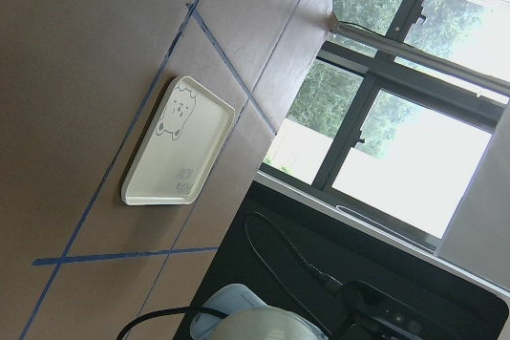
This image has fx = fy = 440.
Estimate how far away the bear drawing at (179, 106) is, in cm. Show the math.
Physical size: about 8.1 cm
Endpoints: (167, 132), (188, 87)
Apparent size = sqrt((188 - 167)^2 + (132 - 87)^2) = 50 px
Depth = focal length * physical size / apparent size = 440 * 8.1 / 50 = 71.3 cm
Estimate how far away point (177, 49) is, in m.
0.638
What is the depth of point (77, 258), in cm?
64.7
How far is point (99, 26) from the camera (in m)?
0.475
